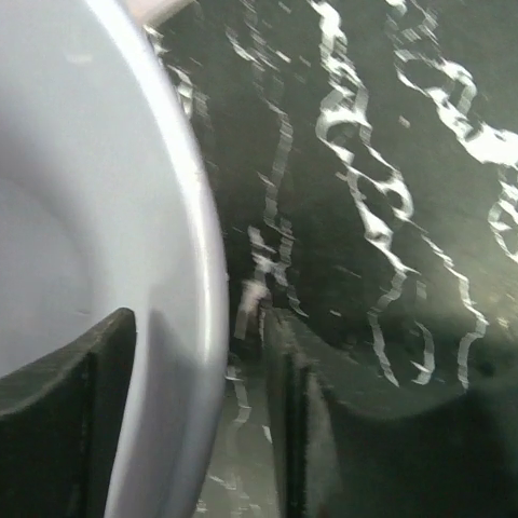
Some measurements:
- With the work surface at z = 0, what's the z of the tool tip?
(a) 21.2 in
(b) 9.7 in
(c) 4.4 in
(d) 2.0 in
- (c) 4.4 in
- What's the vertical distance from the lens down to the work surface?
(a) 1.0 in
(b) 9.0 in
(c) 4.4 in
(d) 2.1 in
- (b) 9.0 in
